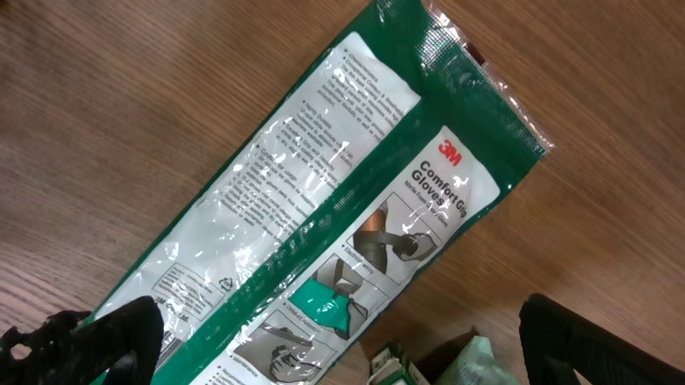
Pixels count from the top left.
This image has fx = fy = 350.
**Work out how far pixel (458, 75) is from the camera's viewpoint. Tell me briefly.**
Roughly 20.0 centimetres from the viewpoint.

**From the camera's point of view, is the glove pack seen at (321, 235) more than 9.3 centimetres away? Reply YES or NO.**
YES

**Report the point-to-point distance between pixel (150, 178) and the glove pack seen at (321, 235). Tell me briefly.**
Roughly 10.0 centimetres.

